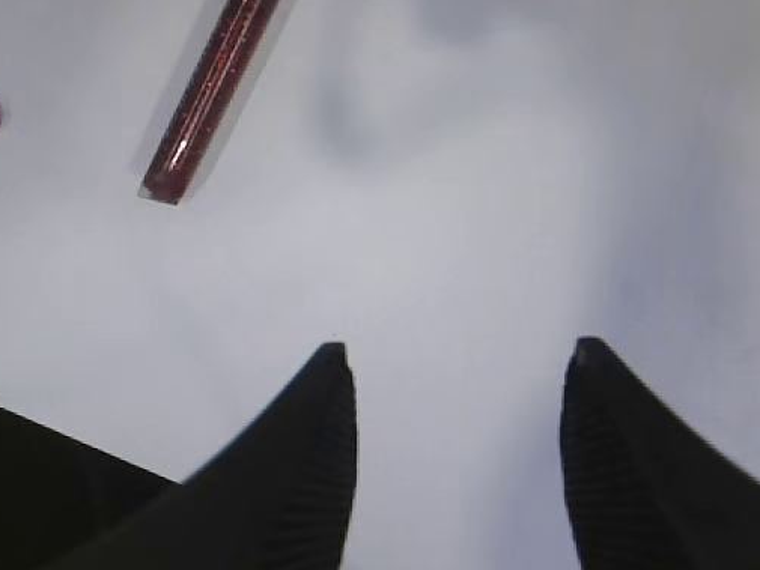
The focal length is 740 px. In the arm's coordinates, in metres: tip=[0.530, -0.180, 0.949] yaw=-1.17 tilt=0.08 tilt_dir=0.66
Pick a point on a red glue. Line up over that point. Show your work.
Red glue: pixel (226, 60)
Where the gripper would land: (455, 131)
Offset right in the image: about -0.076 m
Offset up in the image: about 0.025 m
Image right, in the arm's axes = (cos(yaw), sin(yaw)) = (cos(-1.17), sin(-1.17)) = (0.390, -0.921)
Image up, in the arm's axes = (-sin(yaw), cos(yaw)) = (0.921, 0.390)
Move = offset right * image right + offset up * image up = -0.076 * (0.390, -0.921) + 0.025 * (0.921, 0.390) = (-0.007, 0.080) m
New position = tip + move = (0.530, -0.180) + (-0.007, 0.080) = (0.523, -0.100) m
Distance to move = sqrt((-0.007)^2 + 0.080^2) = 0.080 m
Lined up already (within 0.02 m)? 0.080 >= 0.02, so no
